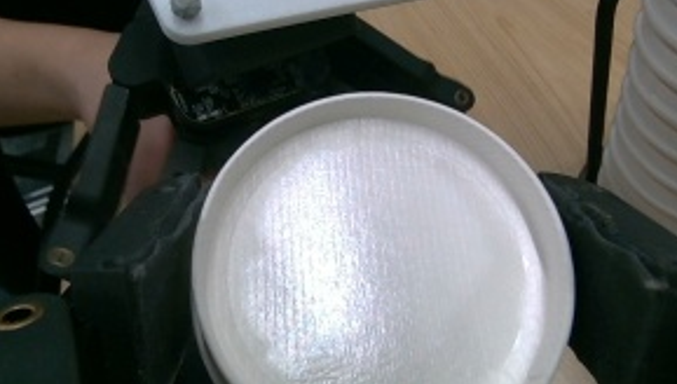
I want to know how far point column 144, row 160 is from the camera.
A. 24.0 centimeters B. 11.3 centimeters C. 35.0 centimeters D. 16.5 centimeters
D.
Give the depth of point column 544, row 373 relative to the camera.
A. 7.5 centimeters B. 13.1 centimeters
A.
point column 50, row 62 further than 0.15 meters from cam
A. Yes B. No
A.
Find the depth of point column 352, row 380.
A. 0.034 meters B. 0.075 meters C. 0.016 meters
B.
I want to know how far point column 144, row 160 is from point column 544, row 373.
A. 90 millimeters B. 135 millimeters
B.
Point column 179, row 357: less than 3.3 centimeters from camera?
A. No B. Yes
A.
